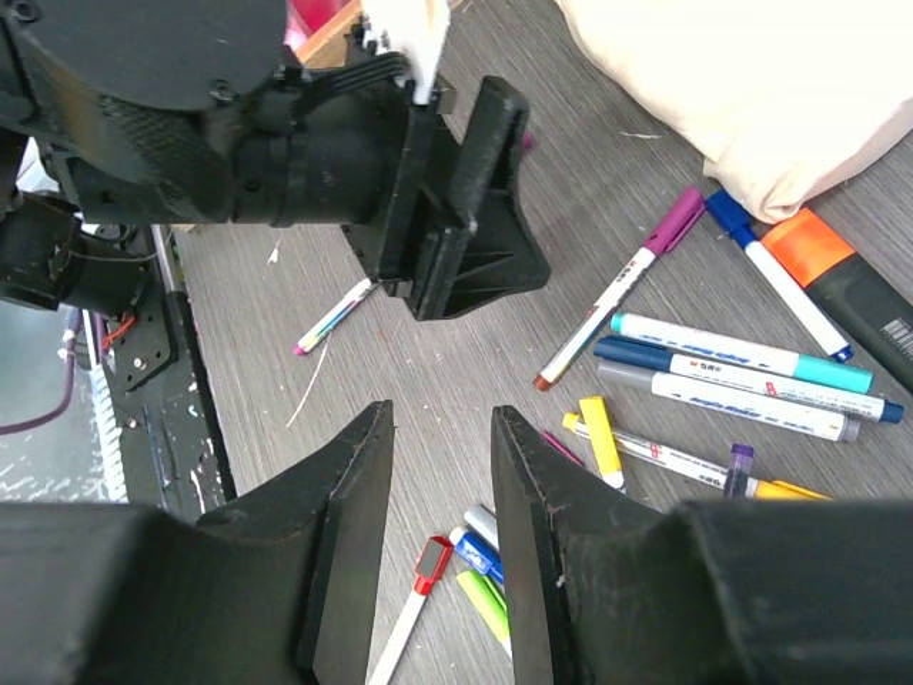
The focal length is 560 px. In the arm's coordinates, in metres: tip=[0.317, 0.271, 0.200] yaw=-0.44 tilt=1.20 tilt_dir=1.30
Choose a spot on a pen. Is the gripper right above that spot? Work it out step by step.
Pen: pixel (686, 210)
Spot straight below the gripper: (583, 468)
Gap right in the picture ~ 0.071 m
Gap up in the picture ~ 0.135 m
Picture right, in the arm's axes = (cos(yaw), sin(yaw)) = (cos(-0.44), sin(-0.44)) = (0.905, -0.426)
Picture up, in the arm's axes = (-sin(yaw), cos(yaw)) = (0.426, 0.905)
Move = gap right * picture right + gap up * picture up = 0.071 * (0.905, -0.426) + 0.135 * (0.426, 0.905) = (0.122, 0.092) m
Target = tip + move = (0.317, 0.271) + (0.122, 0.092) = (0.439, 0.363) m
Distance to move = sqrt(0.122**2 + 0.092**2) = 0.153 m
Lined up (within 0.02 m)? 0.153 >= 0.02, so no
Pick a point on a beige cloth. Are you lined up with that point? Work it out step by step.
Beige cloth: pixel (791, 92)
Spot straight below the gripper: (583, 468)
Gap right in the picture ~ 0.121 m
Gap up in the picture ~ 0.162 m
Picture right, in the arm's axes = (cos(yaw), sin(yaw)) = (cos(-0.44), sin(-0.44)) = (0.905, -0.426)
Picture up, in the arm's axes = (-sin(yaw), cos(yaw)) = (0.426, 0.905)
Move = gap right * picture right + gap up * picture up = 0.121 * (0.905, -0.426) + 0.162 * (0.426, 0.905) = (0.179, 0.095) m
Target = tip + move = (0.317, 0.271) + (0.179, 0.095) = (0.496, 0.366) m
Distance to move = sqrt(0.179**2 + 0.095**2) = 0.203 m
Lined up (within 0.02 m)? 0.203 >= 0.02, so no
